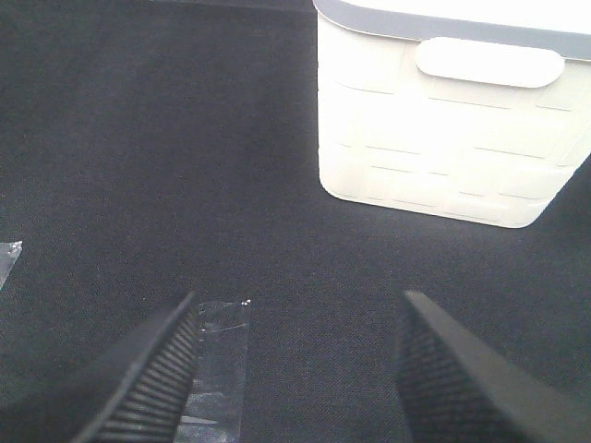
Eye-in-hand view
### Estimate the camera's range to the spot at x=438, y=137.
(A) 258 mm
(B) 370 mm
(B) 370 mm

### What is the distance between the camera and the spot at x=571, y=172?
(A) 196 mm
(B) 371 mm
(B) 371 mm

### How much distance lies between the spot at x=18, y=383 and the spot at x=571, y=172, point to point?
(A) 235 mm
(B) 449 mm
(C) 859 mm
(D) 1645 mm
(B) 449 mm

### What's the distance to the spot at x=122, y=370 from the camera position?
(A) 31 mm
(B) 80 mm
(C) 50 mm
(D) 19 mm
(B) 80 mm

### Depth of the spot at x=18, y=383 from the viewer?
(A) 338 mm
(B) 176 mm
(A) 338 mm

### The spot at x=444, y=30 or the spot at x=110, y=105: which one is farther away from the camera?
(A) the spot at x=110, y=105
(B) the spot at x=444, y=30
(A) the spot at x=110, y=105

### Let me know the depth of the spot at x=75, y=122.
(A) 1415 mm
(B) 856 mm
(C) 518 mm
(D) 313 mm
(C) 518 mm

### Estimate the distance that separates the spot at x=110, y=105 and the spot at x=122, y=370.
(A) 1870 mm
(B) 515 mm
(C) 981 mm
(B) 515 mm

